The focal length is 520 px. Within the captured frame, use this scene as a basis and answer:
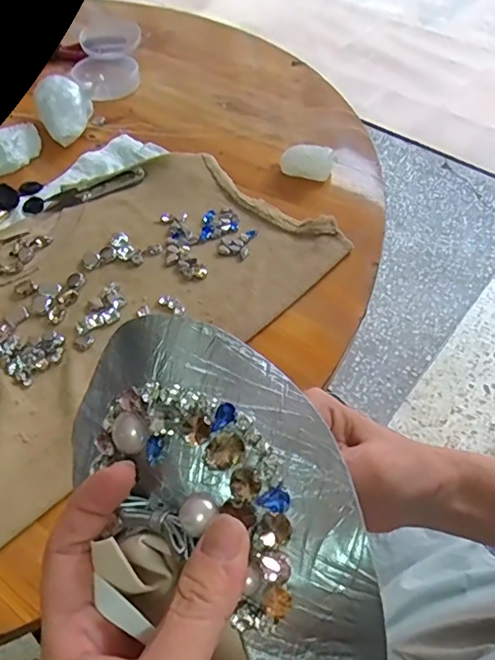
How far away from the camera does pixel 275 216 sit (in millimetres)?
508

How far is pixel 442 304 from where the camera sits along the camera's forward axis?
1.395m

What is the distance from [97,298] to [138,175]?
6.29 inches

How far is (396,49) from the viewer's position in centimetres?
229.3

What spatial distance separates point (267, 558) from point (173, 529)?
36 millimetres

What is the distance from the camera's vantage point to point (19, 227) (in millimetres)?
503

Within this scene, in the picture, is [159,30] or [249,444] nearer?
[249,444]

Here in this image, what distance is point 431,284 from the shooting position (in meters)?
1.435

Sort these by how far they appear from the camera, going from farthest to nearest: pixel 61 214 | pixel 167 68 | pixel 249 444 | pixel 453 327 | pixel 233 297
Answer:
pixel 453 327 > pixel 167 68 > pixel 61 214 > pixel 233 297 > pixel 249 444

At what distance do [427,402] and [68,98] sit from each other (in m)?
0.987

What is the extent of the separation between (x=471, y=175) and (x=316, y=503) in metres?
1.730

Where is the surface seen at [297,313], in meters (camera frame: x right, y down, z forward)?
(0.043, -0.014, 0.443)

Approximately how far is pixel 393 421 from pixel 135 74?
2.913ft

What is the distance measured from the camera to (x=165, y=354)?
21.0 cm

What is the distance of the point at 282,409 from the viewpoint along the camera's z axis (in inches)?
8.05

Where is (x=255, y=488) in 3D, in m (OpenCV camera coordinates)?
(0.003, 0.058, 0.192)

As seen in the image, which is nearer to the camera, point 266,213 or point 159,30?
point 266,213

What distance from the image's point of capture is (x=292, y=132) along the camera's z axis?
0.604m

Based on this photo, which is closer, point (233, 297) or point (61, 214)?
point (233, 297)

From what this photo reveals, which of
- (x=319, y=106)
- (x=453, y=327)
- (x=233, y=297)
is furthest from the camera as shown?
(x=453, y=327)

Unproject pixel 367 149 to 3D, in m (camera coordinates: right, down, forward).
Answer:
(0.136, -0.205, 0.592)

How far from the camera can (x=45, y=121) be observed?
57.2 cm

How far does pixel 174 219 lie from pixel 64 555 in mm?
367
